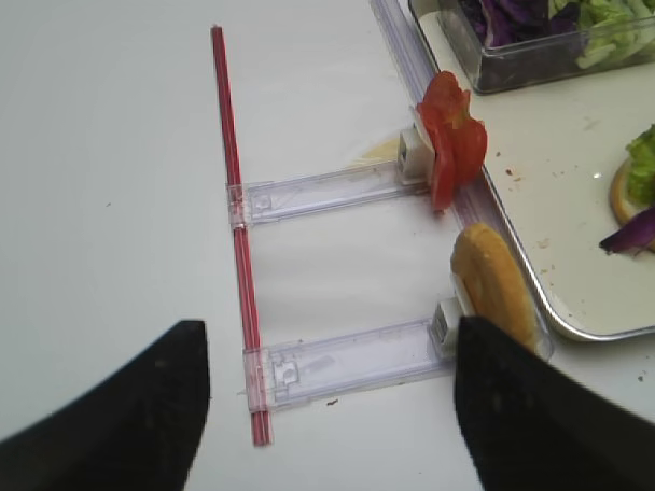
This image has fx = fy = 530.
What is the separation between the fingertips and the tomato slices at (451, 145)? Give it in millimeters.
about 279 mm

